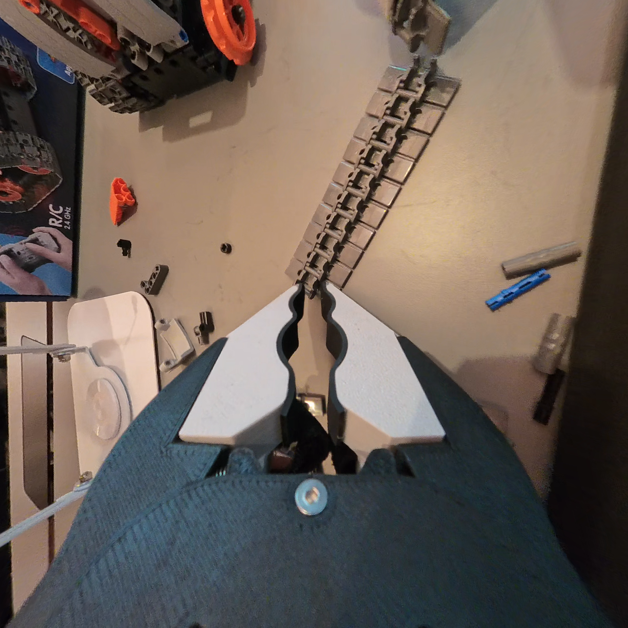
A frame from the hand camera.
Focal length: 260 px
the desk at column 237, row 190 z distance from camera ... 186 mm
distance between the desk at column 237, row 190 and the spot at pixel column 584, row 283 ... 195 mm
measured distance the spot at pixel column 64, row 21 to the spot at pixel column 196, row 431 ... 239 mm
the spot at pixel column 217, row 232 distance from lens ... 198 mm
